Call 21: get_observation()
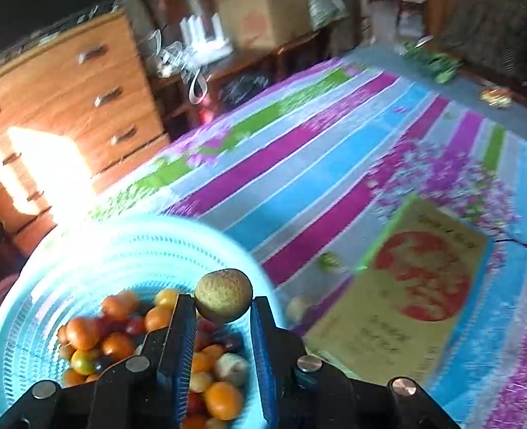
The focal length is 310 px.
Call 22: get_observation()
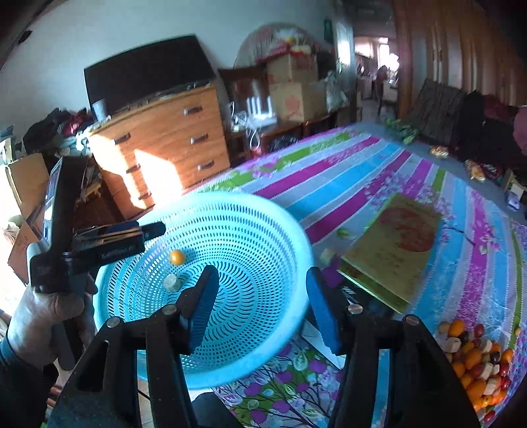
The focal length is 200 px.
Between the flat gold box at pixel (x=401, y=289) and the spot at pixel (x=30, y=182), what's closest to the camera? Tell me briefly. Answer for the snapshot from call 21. It's the flat gold box at pixel (x=401, y=289).
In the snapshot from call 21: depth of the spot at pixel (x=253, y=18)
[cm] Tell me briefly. I'd estimate 130.7 cm.
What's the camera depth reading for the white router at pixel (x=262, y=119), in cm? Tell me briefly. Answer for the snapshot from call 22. About 138.1 cm from the camera.
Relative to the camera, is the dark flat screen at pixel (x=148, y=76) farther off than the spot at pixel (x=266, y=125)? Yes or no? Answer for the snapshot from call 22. no
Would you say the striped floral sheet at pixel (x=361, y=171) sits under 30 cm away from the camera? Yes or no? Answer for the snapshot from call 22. no
